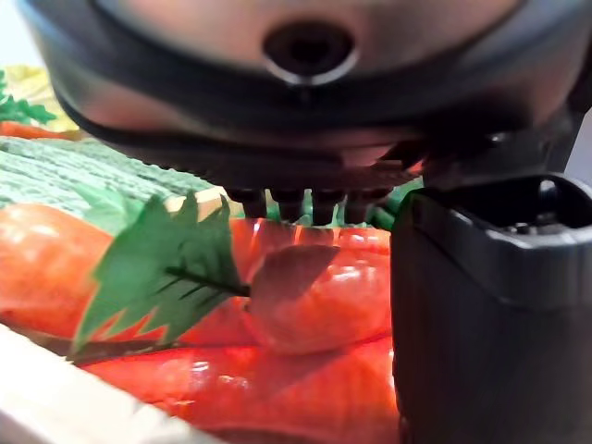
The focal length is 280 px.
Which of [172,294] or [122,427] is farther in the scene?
[172,294]

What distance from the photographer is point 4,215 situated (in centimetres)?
11.8

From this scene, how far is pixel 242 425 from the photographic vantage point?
95mm

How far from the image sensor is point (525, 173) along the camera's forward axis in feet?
0.189

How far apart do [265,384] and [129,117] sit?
0.095 meters

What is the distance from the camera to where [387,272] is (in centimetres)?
12.0

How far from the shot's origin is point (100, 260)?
4.90 inches

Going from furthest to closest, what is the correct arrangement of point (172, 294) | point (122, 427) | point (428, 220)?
point (172, 294)
point (122, 427)
point (428, 220)

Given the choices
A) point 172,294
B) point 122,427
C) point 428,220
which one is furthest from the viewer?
point 172,294

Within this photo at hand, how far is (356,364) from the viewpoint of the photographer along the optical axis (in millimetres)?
108

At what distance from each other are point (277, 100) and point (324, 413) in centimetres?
10.3

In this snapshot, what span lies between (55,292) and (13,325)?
0.019 meters

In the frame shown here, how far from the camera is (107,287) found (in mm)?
121

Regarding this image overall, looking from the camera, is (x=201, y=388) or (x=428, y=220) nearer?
(x=428, y=220)

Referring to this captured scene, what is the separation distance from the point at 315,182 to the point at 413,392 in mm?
61

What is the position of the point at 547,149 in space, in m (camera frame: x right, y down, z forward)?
(0.050, -0.019, 0.057)

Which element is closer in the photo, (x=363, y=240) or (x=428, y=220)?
(x=428, y=220)

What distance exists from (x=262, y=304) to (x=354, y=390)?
0.163ft

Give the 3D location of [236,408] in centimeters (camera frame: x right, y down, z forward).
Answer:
(-2.6, 6.1, 9.9)

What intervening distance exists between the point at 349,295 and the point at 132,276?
0.320ft

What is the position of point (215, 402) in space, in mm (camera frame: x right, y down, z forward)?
(-33, 59, 99)

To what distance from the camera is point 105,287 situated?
0.121 metres

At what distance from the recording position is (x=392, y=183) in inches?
2.77
